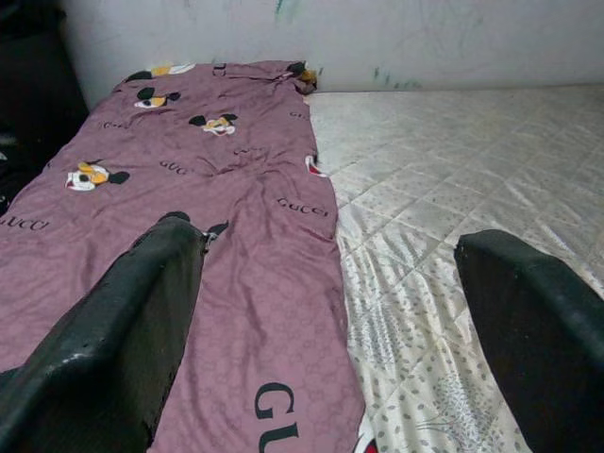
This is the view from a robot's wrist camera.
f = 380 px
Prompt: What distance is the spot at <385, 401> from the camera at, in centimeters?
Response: Around 44.2 cm.

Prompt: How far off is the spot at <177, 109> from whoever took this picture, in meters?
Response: Somewhere near 1.080 m.

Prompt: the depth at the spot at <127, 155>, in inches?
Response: Close to 35.3 in.

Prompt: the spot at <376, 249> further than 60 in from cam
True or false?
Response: false

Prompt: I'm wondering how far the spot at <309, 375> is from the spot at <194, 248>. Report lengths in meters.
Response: 0.384 m

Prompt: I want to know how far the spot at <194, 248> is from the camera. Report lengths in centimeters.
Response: It's roughly 9.4 cm from the lens.

